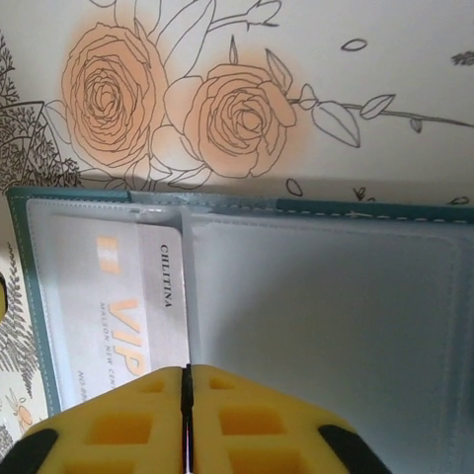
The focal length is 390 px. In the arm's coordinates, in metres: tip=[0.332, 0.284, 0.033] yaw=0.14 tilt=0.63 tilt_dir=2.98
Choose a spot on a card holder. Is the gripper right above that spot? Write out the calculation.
Card holder: at (337, 296)
Where the gripper would land: (216, 355)
Error right in the picture ≈ 0.030 m
Error up in the picture ≈ 0.024 m
Picture right, in the arm's axes = (cos(yaw), sin(yaw)) = (cos(0.14), sin(0.14)) = (0.990, 0.140)
Picture up, in the arm's axes = (-sin(yaw), cos(yaw)) = (-0.140, 0.990)
Move = error right × picture right + error up × picture up = 0.030 × (0.990, 0.140) + 0.024 × (-0.140, 0.990) = (0.026, 0.028) m
Target = tip + move = (0.332, 0.284) + (0.026, 0.028) = (0.358, 0.312) m
Distance to move = √(0.026² + 0.028²) = 0.038 m
Lined up (within 0.02 m)? 0.038 ≥ 0.02, so no
